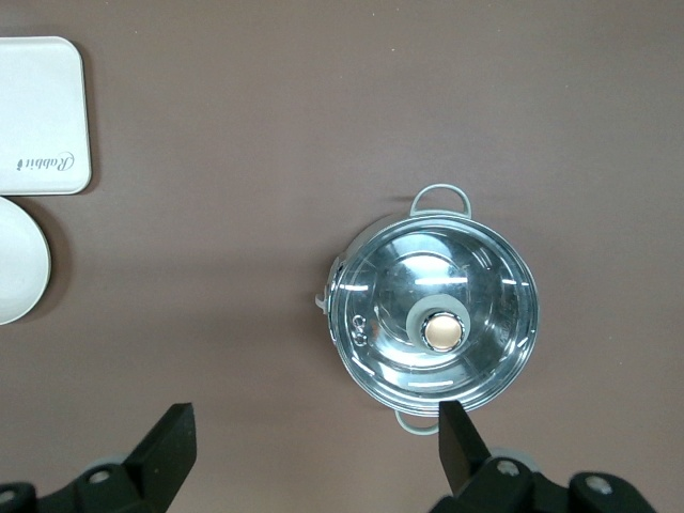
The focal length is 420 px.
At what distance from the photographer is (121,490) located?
0.322 ft

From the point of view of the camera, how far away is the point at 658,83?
566 millimetres

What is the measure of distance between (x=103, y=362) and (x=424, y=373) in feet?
1.611

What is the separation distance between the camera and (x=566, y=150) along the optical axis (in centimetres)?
58.0

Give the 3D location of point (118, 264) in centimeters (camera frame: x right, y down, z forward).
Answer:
(-34.2, 1.0, 62.1)

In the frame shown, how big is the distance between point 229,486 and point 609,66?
840mm

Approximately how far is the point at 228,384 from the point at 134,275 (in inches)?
8.61

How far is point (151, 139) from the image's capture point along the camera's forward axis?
598mm

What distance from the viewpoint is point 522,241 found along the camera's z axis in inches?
23.48

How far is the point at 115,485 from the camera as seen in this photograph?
100 mm

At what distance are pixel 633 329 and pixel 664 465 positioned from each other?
0.220 meters

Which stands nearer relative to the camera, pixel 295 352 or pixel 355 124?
pixel 355 124

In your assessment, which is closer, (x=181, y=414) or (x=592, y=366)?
(x=181, y=414)

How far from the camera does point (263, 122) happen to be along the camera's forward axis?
1.937 feet

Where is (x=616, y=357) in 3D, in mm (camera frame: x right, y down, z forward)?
(404, 148, 610)

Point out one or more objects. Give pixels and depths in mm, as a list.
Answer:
- plate (16, 273): 618 mm

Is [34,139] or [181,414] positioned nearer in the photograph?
[181,414]

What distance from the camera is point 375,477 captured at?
25.36 inches
